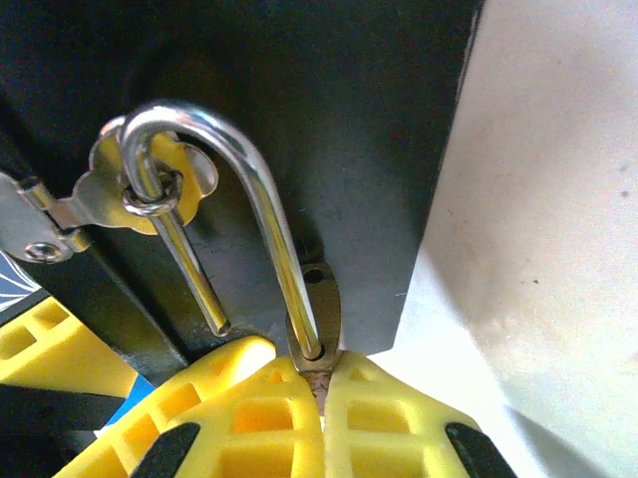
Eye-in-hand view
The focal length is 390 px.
Camera-to-clasp at pixel (151, 183) range? That's 0.064 m.
Given the point at (58, 321) and the point at (599, 312), return the one farther from the camera. The point at (58, 321) is deeper.
Between the point at (168, 212) and the clasp at pixel (151, 183), how far is it? About 0.007 m, straight-line.
How much is the distance from the point at (599, 312) to the point at (36, 148)? Estimated: 0.086 m.
Camera-to-point at (206, 460) range? About 0.054 m.
How far are the point at (213, 87) and the point at (58, 321) from each other? It's about 0.106 m.
Taking depth into account, what's the distance between the point at (241, 206) and the point at (206, 460)? They're about 0.045 m apart.
